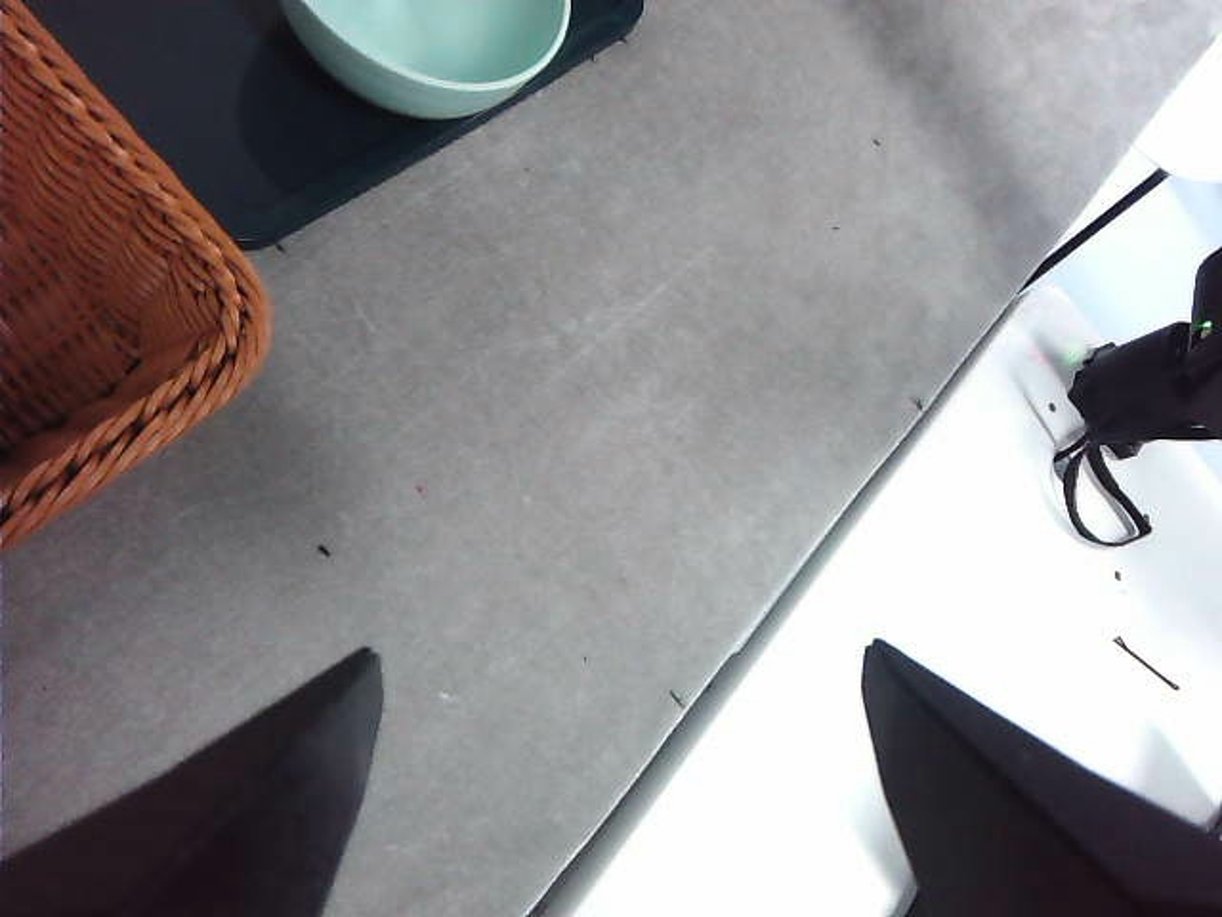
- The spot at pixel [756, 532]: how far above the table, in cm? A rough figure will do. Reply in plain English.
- Its height is 0 cm.
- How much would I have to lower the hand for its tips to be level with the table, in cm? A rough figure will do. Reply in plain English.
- I'd estimate 23 cm.
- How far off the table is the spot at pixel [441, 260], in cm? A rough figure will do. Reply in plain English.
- Its height is 0 cm.
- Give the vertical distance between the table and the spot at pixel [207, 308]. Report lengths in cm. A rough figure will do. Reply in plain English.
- It's 6 cm up.
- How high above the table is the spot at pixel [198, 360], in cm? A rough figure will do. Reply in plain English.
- It's 6 cm up.
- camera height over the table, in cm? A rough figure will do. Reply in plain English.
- The camera is at 34 cm.
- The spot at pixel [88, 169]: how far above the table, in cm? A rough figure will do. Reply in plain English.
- Its height is 5 cm.
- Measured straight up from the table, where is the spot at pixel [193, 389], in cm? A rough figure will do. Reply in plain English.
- It's 6 cm up.
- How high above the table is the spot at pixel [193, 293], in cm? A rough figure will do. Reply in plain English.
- Its height is 5 cm.
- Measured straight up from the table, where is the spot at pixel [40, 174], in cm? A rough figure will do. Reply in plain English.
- It's 4 cm up.
